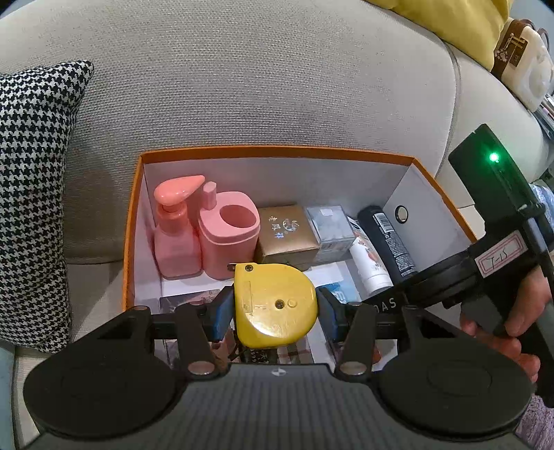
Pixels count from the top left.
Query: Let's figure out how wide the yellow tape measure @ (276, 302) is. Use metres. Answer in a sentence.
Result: From the image, the width of the yellow tape measure @ (276, 302) is estimated at 0.041 m.
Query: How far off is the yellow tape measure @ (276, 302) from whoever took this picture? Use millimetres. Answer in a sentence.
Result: The yellow tape measure @ (276, 302) lies at roughly 129 mm from the camera.
